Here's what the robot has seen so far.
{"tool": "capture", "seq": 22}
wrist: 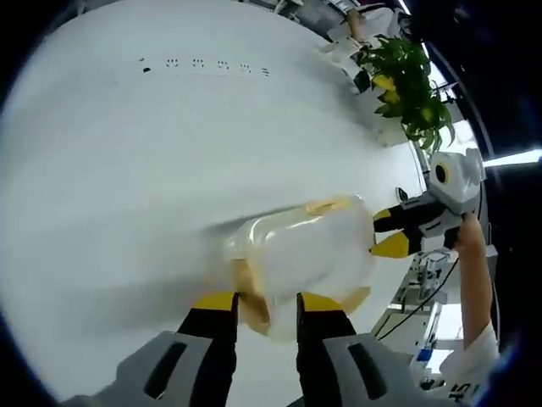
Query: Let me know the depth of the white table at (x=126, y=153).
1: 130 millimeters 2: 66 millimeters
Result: 1: 130 millimeters
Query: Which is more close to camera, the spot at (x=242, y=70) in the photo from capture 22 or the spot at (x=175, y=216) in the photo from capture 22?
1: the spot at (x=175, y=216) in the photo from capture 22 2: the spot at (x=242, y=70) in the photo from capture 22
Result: 1: the spot at (x=175, y=216) in the photo from capture 22
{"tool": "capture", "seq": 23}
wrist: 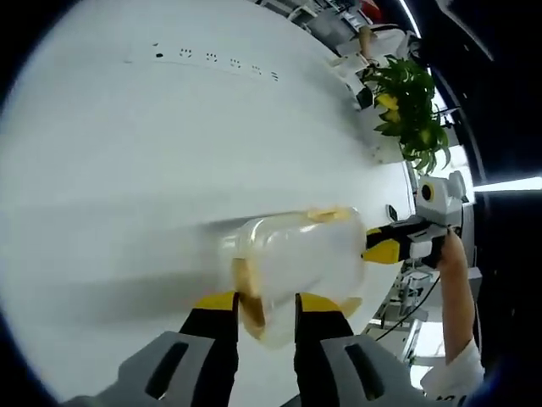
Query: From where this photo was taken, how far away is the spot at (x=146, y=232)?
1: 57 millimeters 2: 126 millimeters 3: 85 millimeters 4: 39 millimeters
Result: 2: 126 millimeters
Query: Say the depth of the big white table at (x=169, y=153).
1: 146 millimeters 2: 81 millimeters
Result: 1: 146 millimeters
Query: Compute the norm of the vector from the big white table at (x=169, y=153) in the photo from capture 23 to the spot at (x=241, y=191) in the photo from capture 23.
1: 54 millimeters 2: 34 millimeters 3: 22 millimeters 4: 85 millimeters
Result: 4: 85 millimeters
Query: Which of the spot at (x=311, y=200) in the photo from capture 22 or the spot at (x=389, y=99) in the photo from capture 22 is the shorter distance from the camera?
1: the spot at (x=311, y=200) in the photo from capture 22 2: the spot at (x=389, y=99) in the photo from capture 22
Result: 1: the spot at (x=311, y=200) in the photo from capture 22
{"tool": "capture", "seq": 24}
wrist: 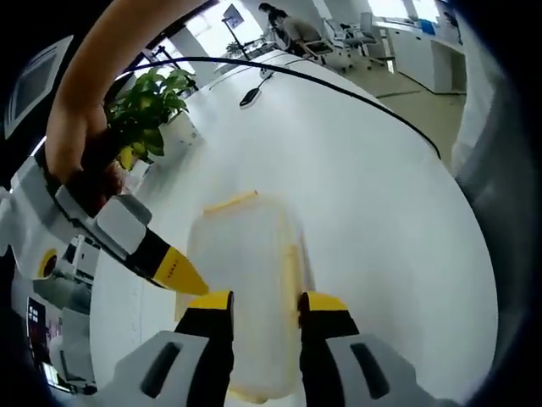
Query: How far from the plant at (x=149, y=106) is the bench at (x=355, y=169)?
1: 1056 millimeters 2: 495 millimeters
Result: 2: 495 millimeters
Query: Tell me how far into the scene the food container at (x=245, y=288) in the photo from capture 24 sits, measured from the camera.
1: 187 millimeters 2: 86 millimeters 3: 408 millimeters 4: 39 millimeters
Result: 1: 187 millimeters
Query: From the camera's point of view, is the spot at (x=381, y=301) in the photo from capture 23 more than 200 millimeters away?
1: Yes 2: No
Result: 1: Yes
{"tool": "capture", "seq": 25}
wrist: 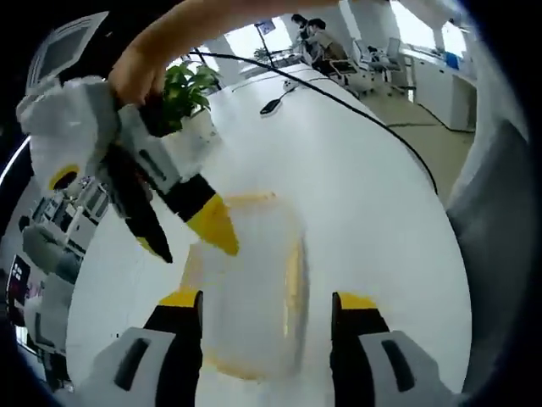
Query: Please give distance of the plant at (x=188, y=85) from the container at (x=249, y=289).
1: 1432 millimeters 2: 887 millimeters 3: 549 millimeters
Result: 3: 549 millimeters
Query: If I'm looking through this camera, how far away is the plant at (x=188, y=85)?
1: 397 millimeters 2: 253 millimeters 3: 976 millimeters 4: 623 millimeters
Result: 1: 397 millimeters
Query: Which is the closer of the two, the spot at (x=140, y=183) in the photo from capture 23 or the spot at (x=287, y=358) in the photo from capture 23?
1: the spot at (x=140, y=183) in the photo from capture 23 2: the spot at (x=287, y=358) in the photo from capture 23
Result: 1: the spot at (x=140, y=183) in the photo from capture 23
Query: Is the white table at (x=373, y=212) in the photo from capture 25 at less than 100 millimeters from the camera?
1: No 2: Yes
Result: 1: No
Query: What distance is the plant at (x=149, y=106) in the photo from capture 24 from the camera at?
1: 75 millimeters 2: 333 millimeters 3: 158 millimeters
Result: 2: 333 millimeters
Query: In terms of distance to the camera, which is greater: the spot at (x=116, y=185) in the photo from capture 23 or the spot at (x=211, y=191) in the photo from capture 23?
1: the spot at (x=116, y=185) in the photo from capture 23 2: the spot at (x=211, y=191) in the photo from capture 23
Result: 2: the spot at (x=211, y=191) in the photo from capture 23
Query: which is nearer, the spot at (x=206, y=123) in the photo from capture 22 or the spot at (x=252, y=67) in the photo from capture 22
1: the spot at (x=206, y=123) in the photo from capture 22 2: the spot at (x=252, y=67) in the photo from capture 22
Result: 1: the spot at (x=206, y=123) in the photo from capture 22
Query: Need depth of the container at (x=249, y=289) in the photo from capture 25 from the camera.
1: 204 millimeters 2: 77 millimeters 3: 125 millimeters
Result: 1: 204 millimeters
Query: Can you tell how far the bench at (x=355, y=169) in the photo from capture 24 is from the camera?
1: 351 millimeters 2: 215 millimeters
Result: 2: 215 millimeters
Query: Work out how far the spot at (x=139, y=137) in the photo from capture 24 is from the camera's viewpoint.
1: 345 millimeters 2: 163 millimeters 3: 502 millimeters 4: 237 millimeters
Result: 1: 345 millimeters
